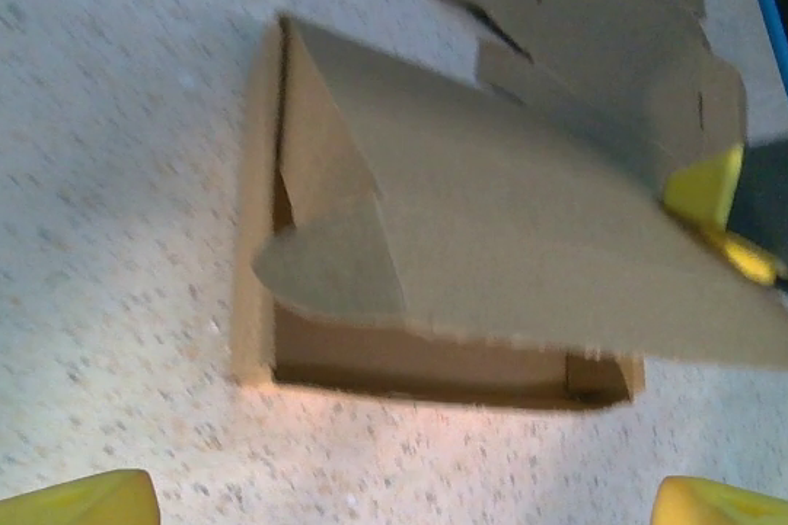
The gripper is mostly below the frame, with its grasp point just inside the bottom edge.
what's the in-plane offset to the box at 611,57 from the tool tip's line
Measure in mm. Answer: 154 millimeters to the right, 40 millimeters up
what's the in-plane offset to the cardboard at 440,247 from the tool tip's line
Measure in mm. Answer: 9 millimeters to the right, 16 millimeters up
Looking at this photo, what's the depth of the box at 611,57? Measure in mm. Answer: ~426 millimeters
